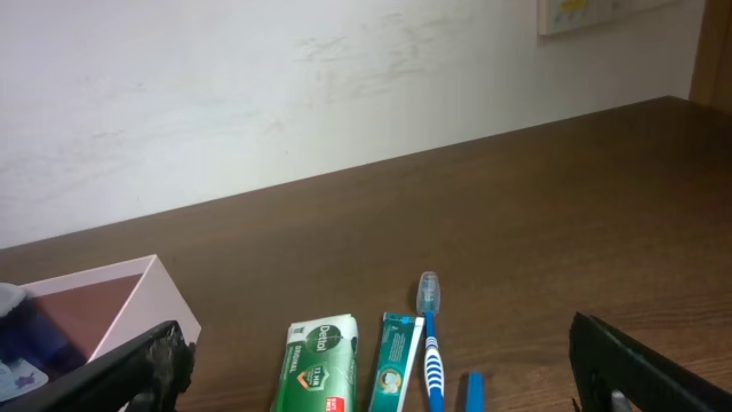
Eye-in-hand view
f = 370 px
**How much does the wrist need to advance for the fingertips to be even with the toothbrush at [428, 293] (centimeters)? Roughly is fine. Digits only.**
18

**Which is nearer the gripper, the green Dettol pack at [316, 389] or the green toothpaste tube at [400, 333]?**
green Dettol pack

**gripper to the toothbrush at [428, 293]: go left or go right?**
right

